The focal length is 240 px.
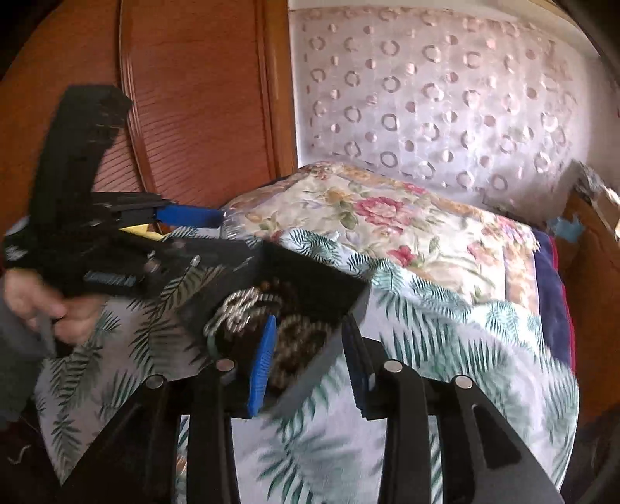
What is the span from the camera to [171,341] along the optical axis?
0.224m

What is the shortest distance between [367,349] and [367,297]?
0.112 m

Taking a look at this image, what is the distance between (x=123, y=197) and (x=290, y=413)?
22.1 centimetres

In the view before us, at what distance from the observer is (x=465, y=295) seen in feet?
1.919

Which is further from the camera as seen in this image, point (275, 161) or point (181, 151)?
point (275, 161)

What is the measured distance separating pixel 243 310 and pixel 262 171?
1.160 metres

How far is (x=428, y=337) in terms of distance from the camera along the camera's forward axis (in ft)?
0.688

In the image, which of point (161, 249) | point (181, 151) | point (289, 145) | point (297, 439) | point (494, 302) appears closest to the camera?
point (161, 249)

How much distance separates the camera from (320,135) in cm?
198.0

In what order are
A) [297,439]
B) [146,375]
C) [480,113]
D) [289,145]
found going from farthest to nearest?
[289,145]
[480,113]
[146,375]
[297,439]

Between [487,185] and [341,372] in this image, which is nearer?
[341,372]

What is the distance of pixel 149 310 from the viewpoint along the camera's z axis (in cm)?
25.8

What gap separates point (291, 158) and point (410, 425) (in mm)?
2333

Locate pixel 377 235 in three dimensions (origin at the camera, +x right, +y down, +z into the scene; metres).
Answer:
(0.245, -0.093, 0.828)

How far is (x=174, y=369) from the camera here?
19.7 cm

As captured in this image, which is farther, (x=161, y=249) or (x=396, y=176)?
(x=396, y=176)

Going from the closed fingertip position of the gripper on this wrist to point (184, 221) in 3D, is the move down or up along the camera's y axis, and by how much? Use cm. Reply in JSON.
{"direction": "up", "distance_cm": 7.1}

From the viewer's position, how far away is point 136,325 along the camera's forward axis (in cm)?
23.9

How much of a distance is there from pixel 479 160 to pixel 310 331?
6.156 ft

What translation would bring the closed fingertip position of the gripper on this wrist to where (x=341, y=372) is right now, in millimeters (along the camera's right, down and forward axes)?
(28, 62, 64)

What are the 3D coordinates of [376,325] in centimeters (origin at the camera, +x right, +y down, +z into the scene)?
(6.9, 6.4, 23.0)

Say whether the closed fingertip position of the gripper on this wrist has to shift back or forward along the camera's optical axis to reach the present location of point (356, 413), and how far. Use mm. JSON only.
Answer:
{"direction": "forward", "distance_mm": 34}

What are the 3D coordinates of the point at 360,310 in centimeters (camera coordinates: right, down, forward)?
(4.3, 4.1, 19.3)

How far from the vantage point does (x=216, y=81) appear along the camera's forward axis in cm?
76.3

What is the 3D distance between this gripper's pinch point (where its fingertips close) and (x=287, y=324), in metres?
0.094

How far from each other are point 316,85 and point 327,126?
1.343ft

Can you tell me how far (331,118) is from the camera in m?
1.818
